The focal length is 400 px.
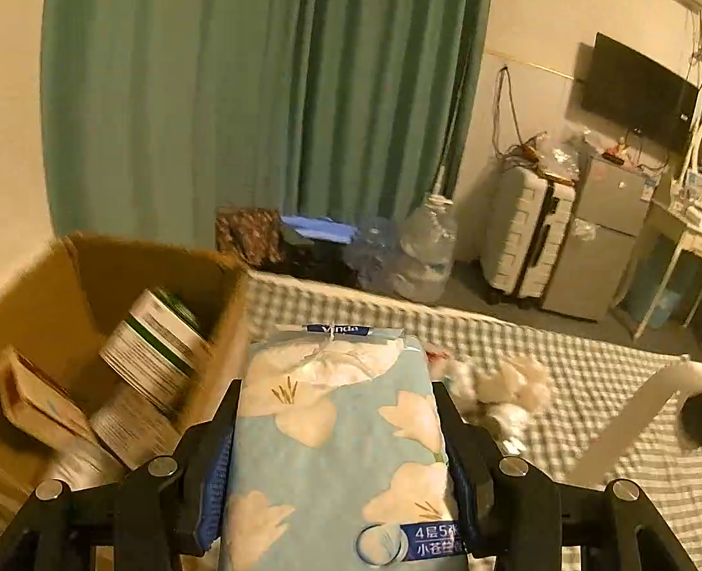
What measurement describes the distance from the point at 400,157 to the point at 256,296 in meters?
1.625

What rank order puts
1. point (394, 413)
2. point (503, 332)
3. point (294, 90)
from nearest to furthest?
point (394, 413) < point (503, 332) < point (294, 90)

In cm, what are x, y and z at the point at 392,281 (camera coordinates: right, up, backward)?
(17.5, 1.5, -169.2)

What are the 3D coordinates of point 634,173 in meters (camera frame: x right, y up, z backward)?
(1.259, 0.489, -1.392)

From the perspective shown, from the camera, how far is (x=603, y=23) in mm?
1364

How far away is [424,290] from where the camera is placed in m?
1.672

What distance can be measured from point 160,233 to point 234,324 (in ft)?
2.824

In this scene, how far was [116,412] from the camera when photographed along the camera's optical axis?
329 mm

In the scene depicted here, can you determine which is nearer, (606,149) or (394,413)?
(394,413)

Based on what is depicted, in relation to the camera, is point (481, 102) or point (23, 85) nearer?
point (23, 85)

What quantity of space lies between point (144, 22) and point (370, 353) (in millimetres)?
980

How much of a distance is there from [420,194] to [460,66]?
715 mm

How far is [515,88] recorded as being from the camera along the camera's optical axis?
5.458 ft

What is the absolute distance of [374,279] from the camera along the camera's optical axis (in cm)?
170.7

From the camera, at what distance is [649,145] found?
1565 mm

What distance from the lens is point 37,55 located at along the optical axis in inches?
15.83

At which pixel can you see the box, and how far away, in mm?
(47,312), 329 mm

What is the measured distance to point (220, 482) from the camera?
0.077 meters
